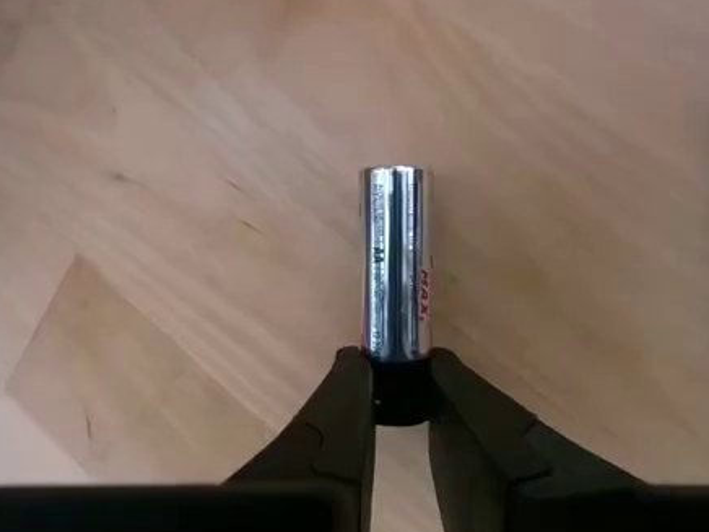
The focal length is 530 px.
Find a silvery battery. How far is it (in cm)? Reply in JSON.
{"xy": [395, 184], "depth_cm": 9.1}
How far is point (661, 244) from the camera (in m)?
0.085
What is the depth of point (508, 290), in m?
0.093
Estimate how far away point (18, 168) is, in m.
0.119
